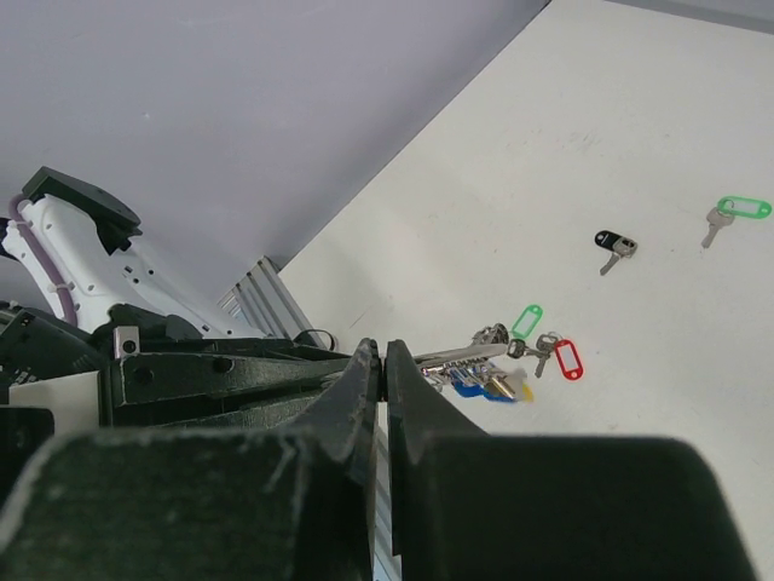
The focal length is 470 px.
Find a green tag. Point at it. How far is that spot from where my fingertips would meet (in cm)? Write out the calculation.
Where the fingertips would meet: at (384, 349), depth ≈ 14.9 cm
Green tag: at (525, 323), depth ≈ 57.4 cm
Ahead = object depth - fingertip depth = 57.4 - 14.9 = 42.5 cm
Right of the fingertips ≈ 16.8 cm
Down from the fingertips ≈ 1.9 cm
Distance = √(ahead² + right² + down²) = √(42.5² + 16.8² + 1.9²) = 45.7 cm
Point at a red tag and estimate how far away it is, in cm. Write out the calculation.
Location: (569, 357)
Edge pixels: (560, 340), (576, 379)
Apparent size = √((576 - 560)² + (379 - 340)²) = 42 px
True size ≈ 4.7 cm
Distance = focal length × true size / apparent size = 470 × 4.7 / 42 = 52.6 cm
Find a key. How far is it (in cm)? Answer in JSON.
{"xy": [718, 220], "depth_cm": 51.7}
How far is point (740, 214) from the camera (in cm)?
50.9
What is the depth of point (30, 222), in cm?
42.7
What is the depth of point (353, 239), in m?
0.79
